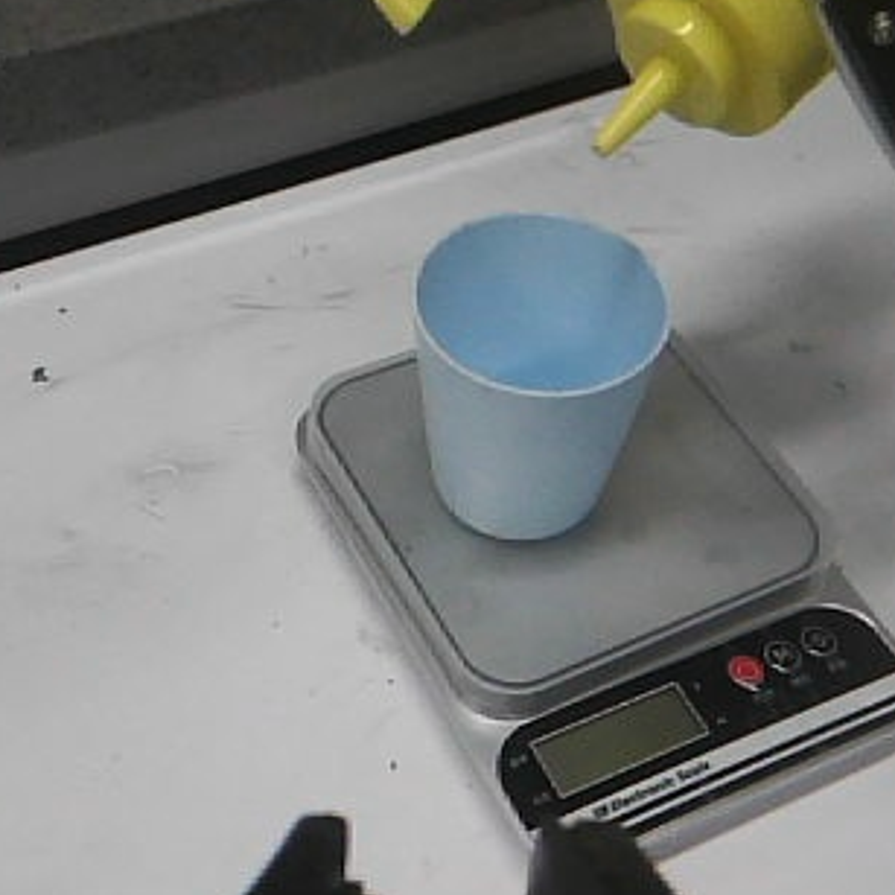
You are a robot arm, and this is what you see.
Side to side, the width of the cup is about 6.5 centimeters.
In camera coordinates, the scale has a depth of 45.3 centimeters.
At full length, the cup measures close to 9.8 centimeters.
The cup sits 45.3 centimeters from the camera.
